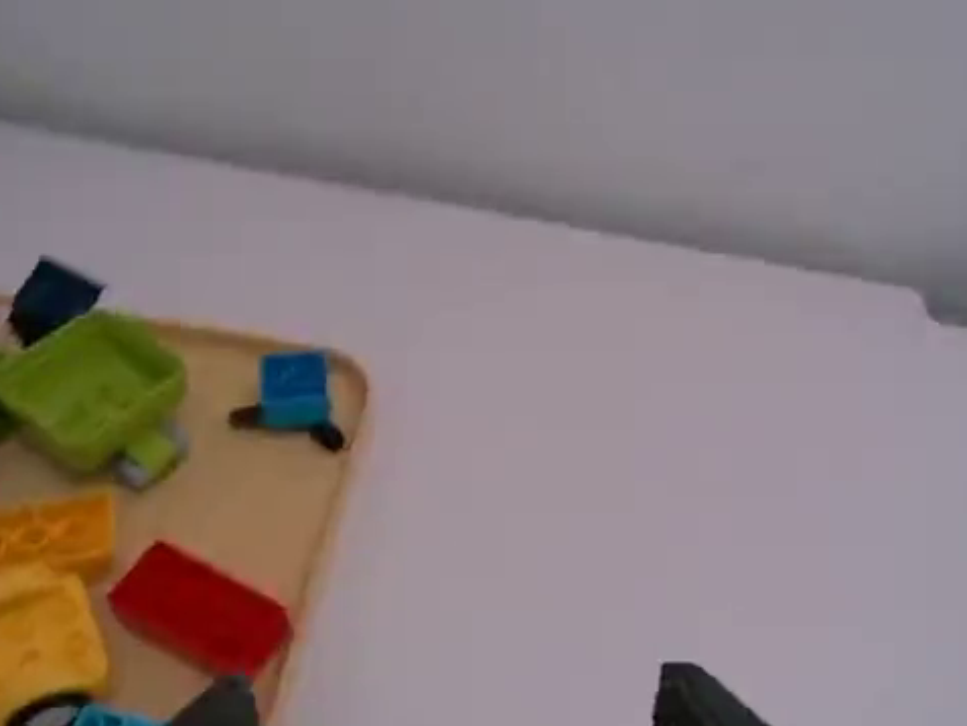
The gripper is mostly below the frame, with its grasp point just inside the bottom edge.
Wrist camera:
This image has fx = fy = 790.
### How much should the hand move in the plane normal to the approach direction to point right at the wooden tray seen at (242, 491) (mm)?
The alignment correction needed for the wooden tray seen at (242, 491) in the gripper's own frame is 101 millimetres left and 120 millimetres down.

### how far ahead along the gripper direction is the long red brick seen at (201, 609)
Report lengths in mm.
Only counting the approach direction, the long red brick seen at (201, 609) is forward of the fingertip plane by 175 millimetres.

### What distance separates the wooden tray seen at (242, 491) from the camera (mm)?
The depth of the wooden tray seen at (242, 491) is 371 millimetres.

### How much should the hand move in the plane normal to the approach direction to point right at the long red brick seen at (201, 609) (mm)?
Aligning the claw with the long red brick seen at (201, 609) in gripper coordinates takes 100 millimetres left and 128 millimetres down.

